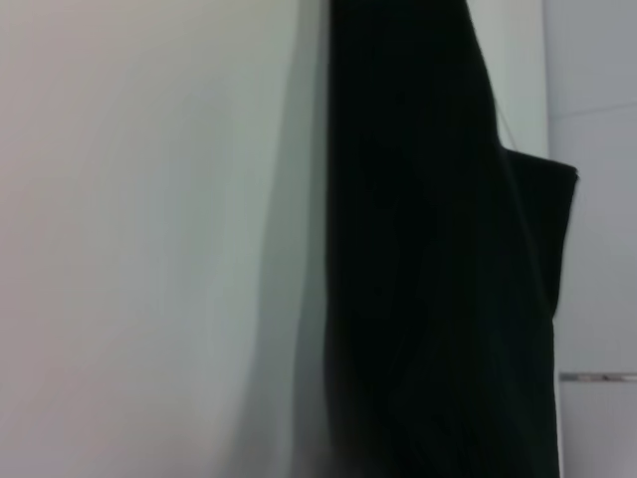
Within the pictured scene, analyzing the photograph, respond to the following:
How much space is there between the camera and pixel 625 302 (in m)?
0.778

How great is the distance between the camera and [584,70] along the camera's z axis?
0.903 metres

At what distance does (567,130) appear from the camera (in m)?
0.891

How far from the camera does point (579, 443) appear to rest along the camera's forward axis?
0.764m

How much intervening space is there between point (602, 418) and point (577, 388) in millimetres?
44

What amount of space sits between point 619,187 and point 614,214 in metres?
0.039

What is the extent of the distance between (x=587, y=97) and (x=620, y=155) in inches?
4.27

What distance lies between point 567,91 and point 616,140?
0.112 m

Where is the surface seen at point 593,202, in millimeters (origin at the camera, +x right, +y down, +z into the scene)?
(385, -55, 838)

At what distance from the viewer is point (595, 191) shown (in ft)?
2.762

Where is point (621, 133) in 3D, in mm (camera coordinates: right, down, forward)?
(427, -150, 845)

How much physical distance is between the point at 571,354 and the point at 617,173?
0.832ft

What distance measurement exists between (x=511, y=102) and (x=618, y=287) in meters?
0.317

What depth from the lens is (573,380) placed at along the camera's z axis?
0.789 m

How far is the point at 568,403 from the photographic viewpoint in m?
0.783

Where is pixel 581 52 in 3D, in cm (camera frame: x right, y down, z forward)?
(40.3, -28.4, 91.4)

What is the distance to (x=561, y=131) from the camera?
89.6cm

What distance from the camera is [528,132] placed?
2.367 feet
